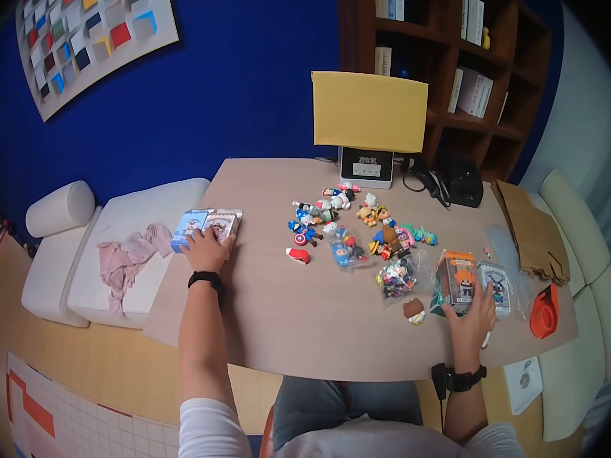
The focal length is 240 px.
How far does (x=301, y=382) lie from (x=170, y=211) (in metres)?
1.133

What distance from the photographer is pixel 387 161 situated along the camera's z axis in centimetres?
62.7

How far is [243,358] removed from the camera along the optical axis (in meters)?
0.391

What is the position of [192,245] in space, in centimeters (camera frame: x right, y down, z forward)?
(-25.3, 3.5, 48.4)

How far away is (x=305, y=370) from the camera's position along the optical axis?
39.3 cm

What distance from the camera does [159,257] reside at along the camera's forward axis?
0.978 meters

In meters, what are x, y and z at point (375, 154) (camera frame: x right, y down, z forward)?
(0.199, -0.213, 0.623)

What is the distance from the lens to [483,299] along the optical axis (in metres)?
0.313

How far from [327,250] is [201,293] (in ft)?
0.973

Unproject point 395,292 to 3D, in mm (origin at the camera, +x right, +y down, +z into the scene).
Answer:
(188, 130, 451)

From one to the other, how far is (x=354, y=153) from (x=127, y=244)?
3.876 feet

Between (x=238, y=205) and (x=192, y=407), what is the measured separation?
53.7 cm

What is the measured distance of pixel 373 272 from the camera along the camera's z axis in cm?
49.8

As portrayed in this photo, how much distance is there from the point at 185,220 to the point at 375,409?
725 millimetres

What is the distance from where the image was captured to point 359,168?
64.5 centimetres

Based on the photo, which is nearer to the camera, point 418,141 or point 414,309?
point 414,309

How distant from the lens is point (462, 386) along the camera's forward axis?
26.6cm

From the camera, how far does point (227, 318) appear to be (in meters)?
0.442

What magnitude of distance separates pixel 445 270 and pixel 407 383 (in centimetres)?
36.6
